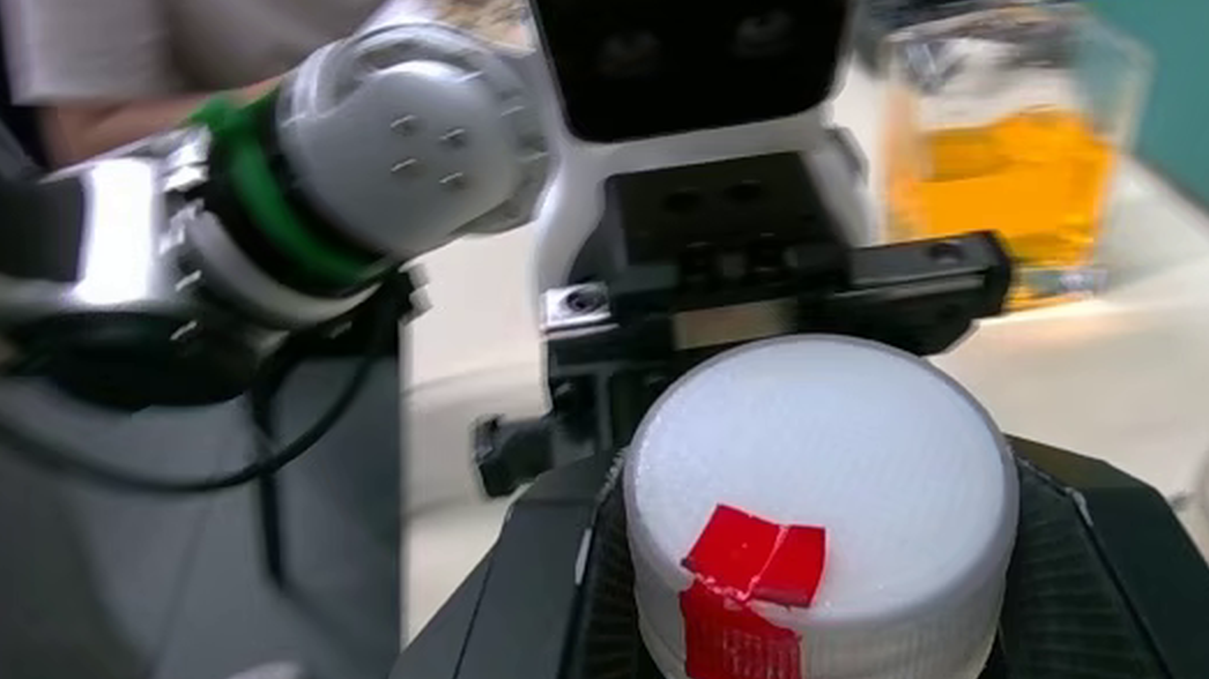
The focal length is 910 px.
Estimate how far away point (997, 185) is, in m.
0.37
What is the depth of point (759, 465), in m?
0.08
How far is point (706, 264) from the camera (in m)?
0.13
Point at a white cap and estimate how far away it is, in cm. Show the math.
Location: (840, 435)
Edge pixels: (632, 547), (1009, 547)
Apparent span = 1009 − 632 = 377 px
Real span ≈ 3.2 cm
Depth = focal length × real span / apparent span = 910 × 3.2 / 377 = 7.7 cm
